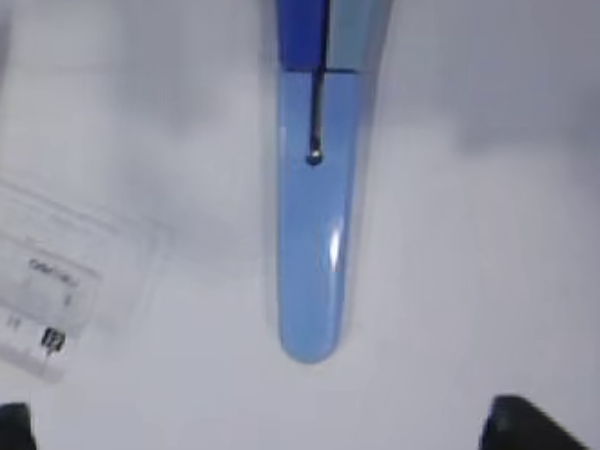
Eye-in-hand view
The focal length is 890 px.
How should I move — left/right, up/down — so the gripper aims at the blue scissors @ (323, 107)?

right by 17 mm, up by 19 mm

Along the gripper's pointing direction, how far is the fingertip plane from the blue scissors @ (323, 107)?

approximately 88 mm

